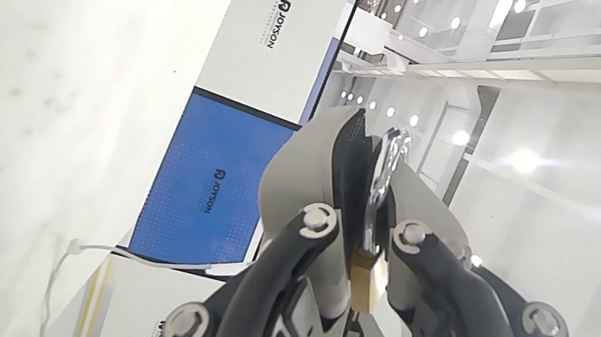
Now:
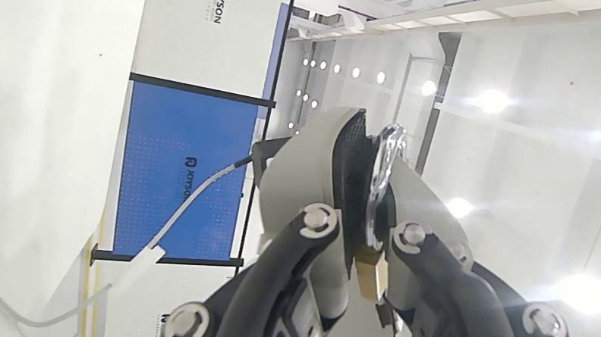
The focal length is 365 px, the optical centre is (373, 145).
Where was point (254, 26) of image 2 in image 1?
[303, 56]
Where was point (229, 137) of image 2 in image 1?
[258, 155]
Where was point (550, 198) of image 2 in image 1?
[573, 271]
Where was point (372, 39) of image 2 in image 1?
[412, 82]
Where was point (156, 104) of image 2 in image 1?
[198, 114]
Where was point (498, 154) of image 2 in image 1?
[522, 216]
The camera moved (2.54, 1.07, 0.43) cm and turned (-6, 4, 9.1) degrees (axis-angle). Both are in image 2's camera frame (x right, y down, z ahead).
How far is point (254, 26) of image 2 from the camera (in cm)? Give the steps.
Same point in image 1: (303, 56)
Lens distortion: small
Without the rotation = (303, 56) rotated by (6, -4, -9.1) degrees = (257, 28)
Disparity in x = 257 - 254 = 3 px, too small to triangulate
Estimated depth ≈ 275.9 cm
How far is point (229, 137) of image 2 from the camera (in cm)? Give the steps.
Same point in image 1: (258, 155)
Lens distortion: small
Without the rotation = (258, 155) rotated by (6, -4, -9.1) degrees = (229, 137)
Disparity in x = 229 - 229 = 0 px, too small to triangulate
Estimated depth ≈ 290.3 cm
